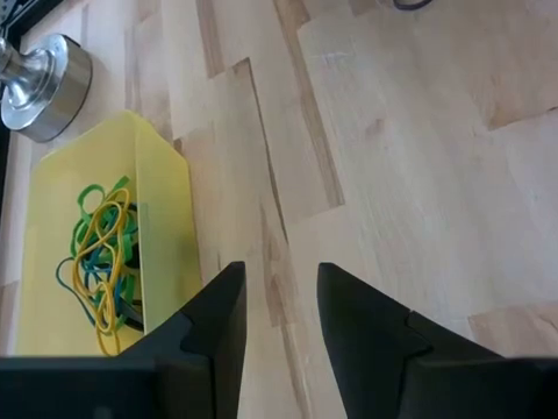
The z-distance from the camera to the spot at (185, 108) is 33 centimetres.
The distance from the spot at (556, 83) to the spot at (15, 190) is 52 centimetres.
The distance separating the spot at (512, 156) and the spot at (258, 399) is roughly 20 centimetres.
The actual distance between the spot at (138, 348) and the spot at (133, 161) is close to 28 centimetres.
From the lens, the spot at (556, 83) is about 21 centimetres away.
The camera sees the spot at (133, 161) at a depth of 31 centimetres.
